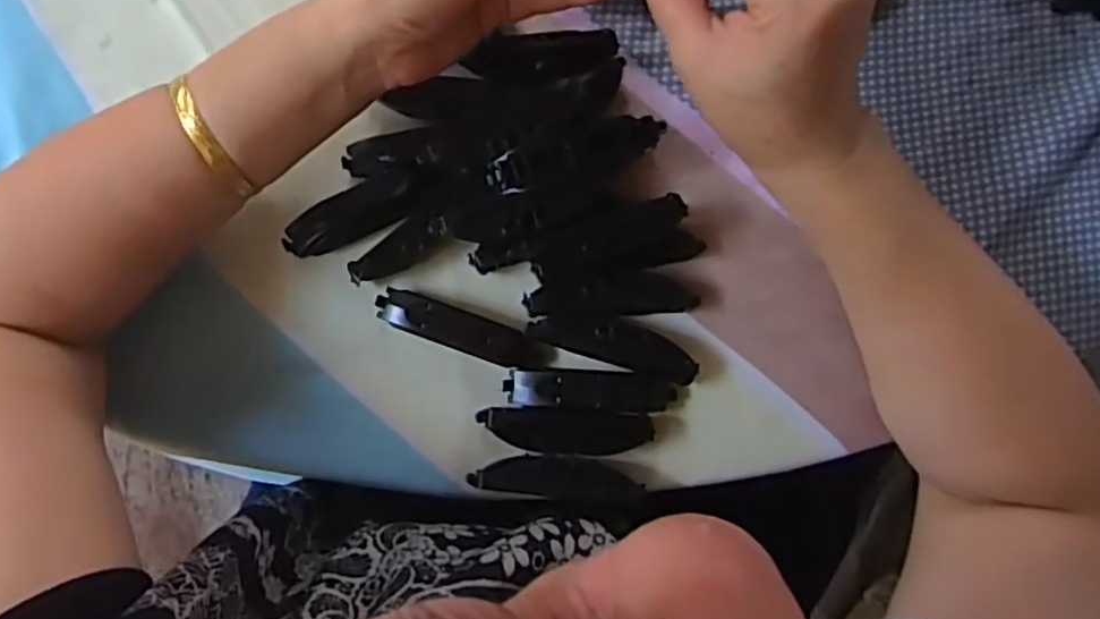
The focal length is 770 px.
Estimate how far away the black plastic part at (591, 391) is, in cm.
36.5
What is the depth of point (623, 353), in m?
0.362
